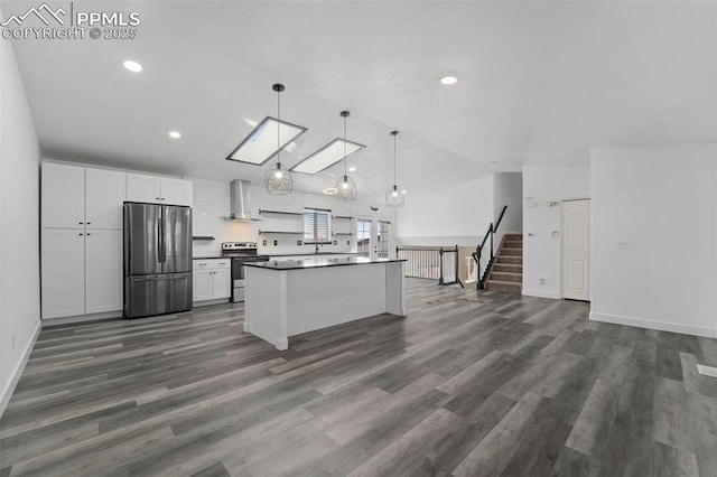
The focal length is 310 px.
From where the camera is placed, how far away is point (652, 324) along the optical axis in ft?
14.5

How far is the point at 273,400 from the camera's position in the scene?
2.44 m

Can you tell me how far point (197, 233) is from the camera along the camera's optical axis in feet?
21.4

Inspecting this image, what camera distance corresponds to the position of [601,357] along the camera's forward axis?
3338 millimetres

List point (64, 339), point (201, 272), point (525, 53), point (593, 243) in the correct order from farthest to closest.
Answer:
1. point (201, 272)
2. point (593, 243)
3. point (64, 339)
4. point (525, 53)

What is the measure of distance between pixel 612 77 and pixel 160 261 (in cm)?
641

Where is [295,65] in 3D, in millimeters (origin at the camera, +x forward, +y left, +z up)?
(3170, 642, 1756)

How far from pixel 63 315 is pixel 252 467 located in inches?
186

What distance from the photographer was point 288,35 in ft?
8.82

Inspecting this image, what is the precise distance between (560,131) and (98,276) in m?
7.21

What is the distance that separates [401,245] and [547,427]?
30.4 ft

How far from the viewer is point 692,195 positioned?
4191 millimetres

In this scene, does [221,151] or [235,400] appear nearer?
[235,400]

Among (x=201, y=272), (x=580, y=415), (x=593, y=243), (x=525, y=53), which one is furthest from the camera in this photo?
(x=201, y=272)

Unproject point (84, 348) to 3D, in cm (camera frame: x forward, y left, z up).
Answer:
(361, 316, -127)

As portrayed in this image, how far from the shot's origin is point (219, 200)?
6805 millimetres

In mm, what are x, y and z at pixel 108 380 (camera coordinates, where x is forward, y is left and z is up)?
(2809, 2251, -1274)

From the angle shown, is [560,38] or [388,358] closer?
[560,38]

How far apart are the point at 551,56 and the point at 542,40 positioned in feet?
0.85

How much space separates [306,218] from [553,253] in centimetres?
590

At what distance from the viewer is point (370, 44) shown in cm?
271

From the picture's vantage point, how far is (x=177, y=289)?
17.8 ft

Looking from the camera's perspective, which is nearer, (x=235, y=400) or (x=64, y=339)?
(x=235, y=400)
